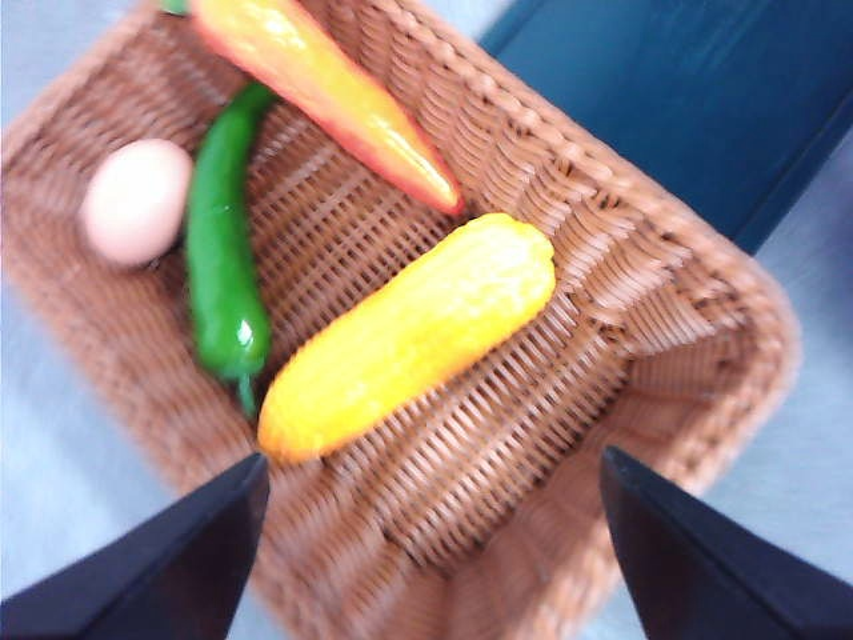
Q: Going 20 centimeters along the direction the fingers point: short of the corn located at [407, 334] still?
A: no
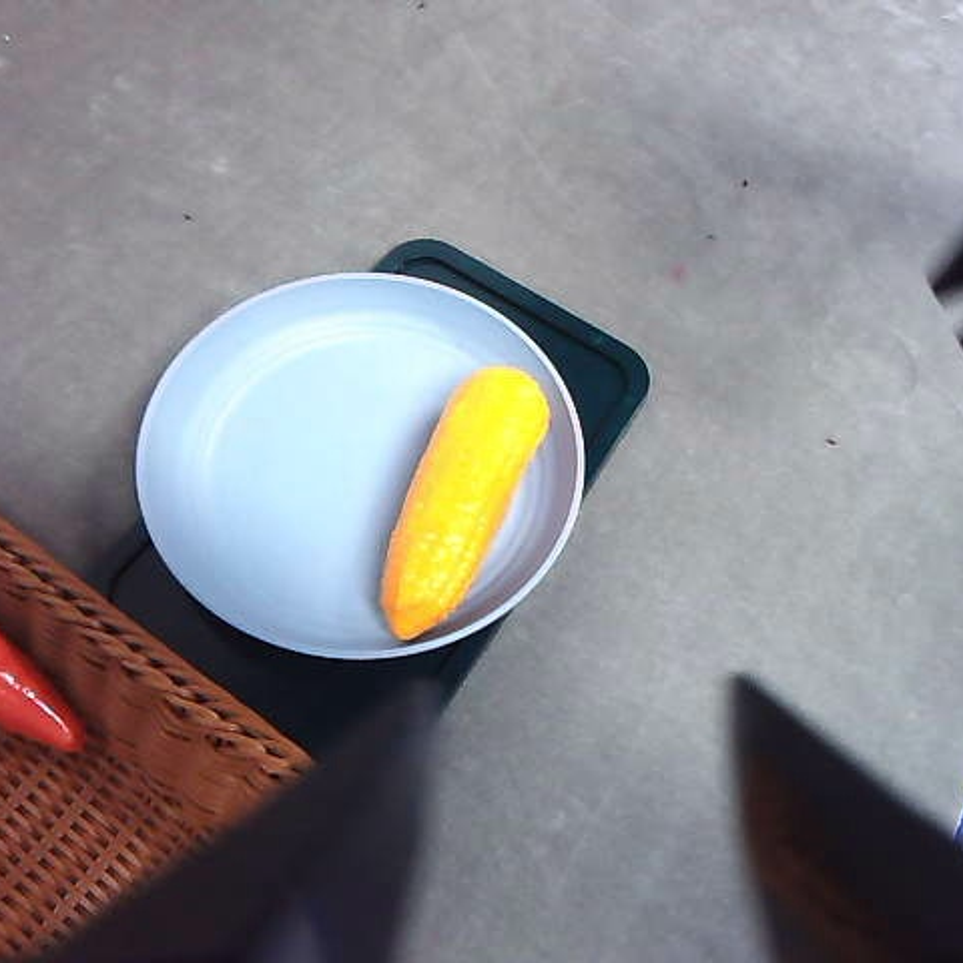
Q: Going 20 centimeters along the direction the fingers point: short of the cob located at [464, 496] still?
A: yes
